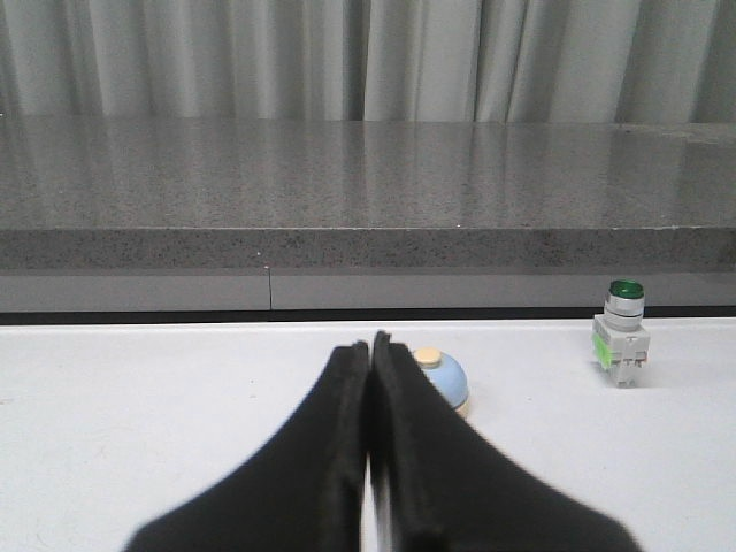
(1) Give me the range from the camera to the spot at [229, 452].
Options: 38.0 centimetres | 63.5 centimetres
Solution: 38.0 centimetres
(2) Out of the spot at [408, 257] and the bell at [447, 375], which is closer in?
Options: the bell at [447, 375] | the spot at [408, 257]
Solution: the bell at [447, 375]
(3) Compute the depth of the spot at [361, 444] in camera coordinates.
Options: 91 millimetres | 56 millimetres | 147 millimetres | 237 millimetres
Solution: 91 millimetres
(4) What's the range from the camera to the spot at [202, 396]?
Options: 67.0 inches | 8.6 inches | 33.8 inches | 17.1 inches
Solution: 17.1 inches
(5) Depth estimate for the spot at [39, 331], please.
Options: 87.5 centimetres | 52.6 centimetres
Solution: 52.6 centimetres
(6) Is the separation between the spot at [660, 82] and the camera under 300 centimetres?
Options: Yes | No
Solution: Yes
